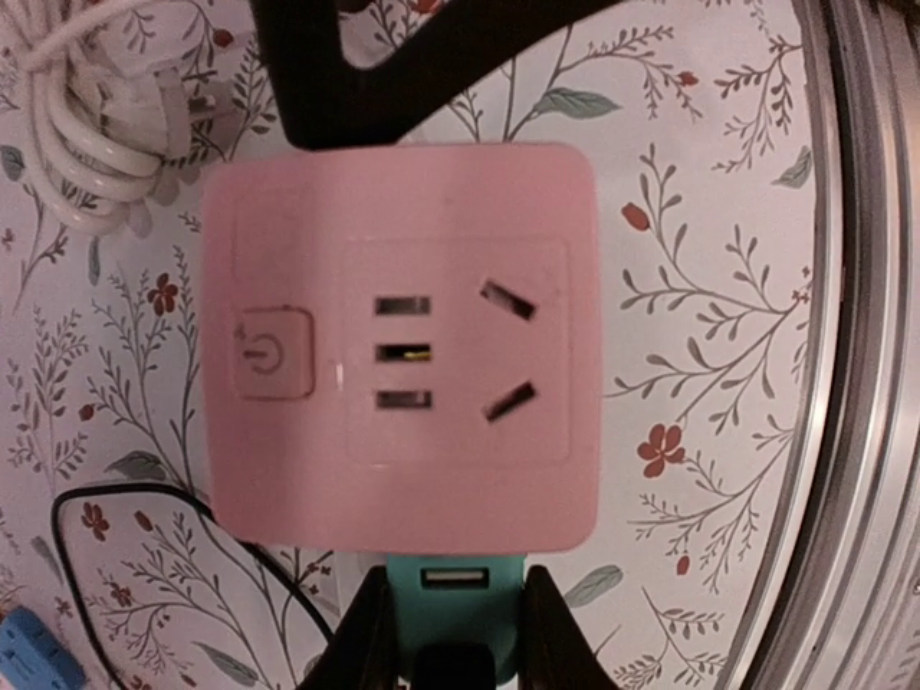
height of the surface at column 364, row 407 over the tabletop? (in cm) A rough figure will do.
~9 cm

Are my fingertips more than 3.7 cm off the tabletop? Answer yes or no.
yes

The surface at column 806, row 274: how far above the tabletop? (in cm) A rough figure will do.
~0 cm

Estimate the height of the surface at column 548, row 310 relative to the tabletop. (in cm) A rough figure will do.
~9 cm

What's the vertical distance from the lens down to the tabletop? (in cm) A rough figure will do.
~16 cm

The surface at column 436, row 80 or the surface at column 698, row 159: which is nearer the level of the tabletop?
the surface at column 698, row 159

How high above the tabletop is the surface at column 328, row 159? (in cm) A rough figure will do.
~9 cm

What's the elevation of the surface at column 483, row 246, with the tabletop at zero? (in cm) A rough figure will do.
~9 cm

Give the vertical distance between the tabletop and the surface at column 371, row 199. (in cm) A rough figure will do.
~9 cm

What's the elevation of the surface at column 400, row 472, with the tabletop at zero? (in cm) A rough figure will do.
~9 cm

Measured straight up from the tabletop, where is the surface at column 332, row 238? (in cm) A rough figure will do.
~9 cm

